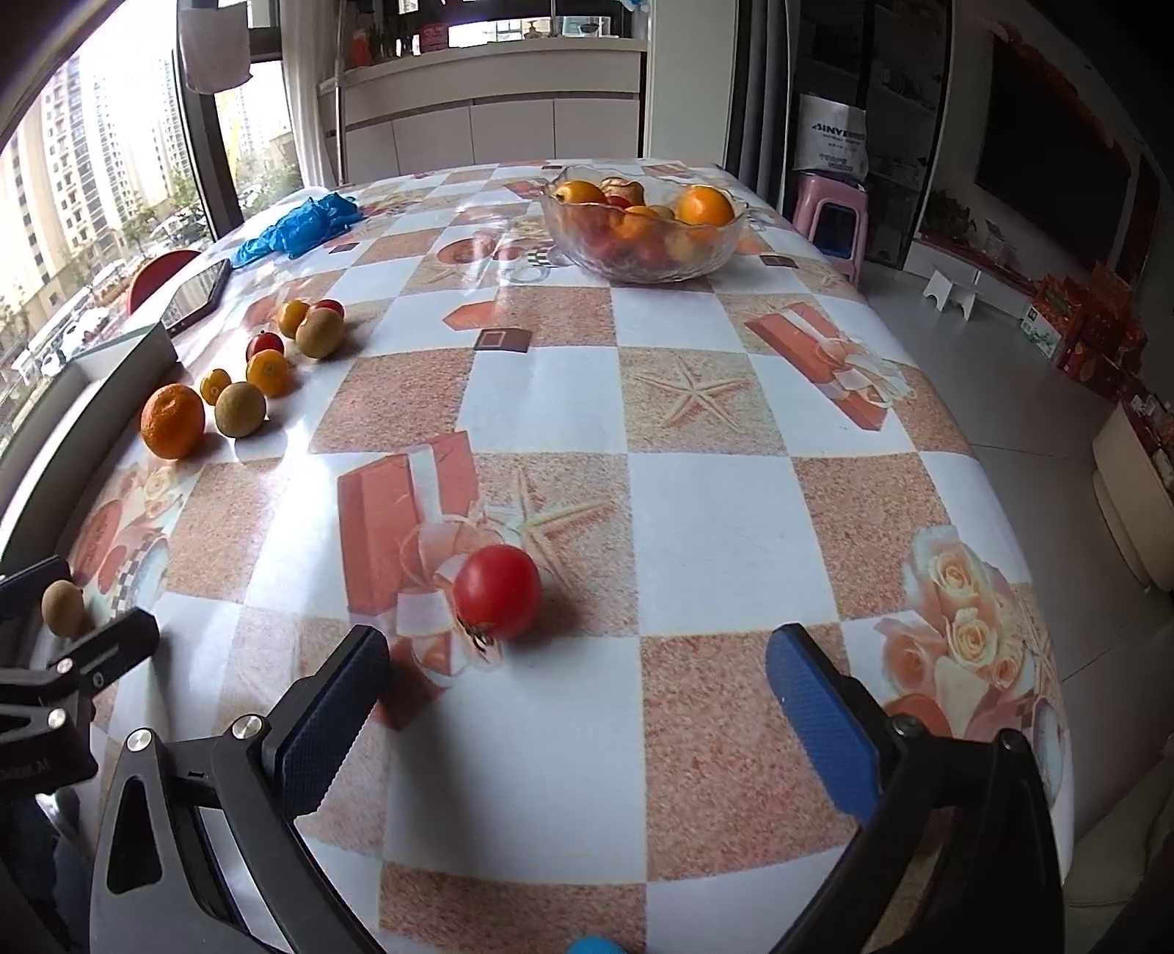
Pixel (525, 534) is 0.0 centimetres above the tabletop.
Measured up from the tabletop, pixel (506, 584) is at 1.8 centimetres.
